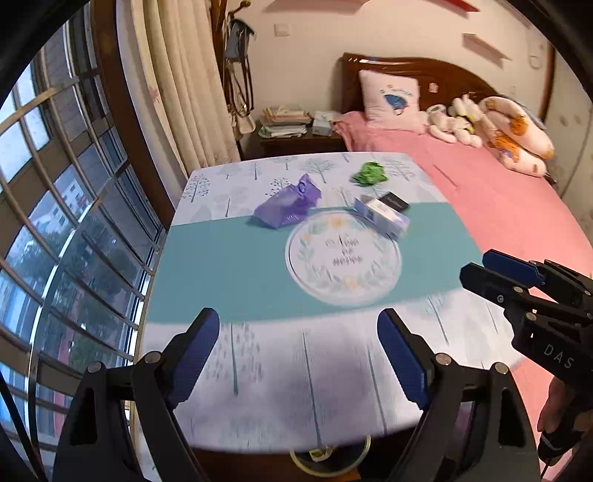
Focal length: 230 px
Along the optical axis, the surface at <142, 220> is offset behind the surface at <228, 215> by 28 centimeters.
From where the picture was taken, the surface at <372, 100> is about 103 centimeters away.
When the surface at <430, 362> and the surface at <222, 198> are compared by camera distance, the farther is the surface at <222, 198>.
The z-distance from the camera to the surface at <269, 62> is 103 centimeters.
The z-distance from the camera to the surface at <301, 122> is 111 centimeters.
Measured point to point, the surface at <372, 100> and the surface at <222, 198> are 108 centimeters apart.
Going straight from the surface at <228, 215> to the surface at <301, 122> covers 91 centimeters.
